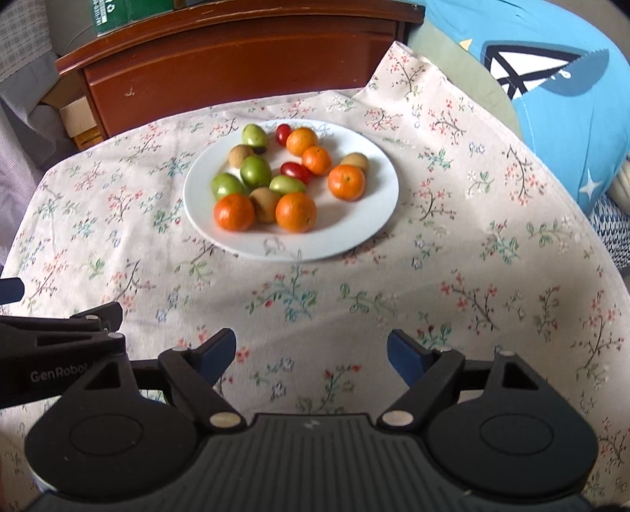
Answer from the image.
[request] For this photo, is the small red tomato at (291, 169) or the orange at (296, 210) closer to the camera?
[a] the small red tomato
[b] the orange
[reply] b
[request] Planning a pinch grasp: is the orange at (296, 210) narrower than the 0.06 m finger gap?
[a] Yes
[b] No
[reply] a
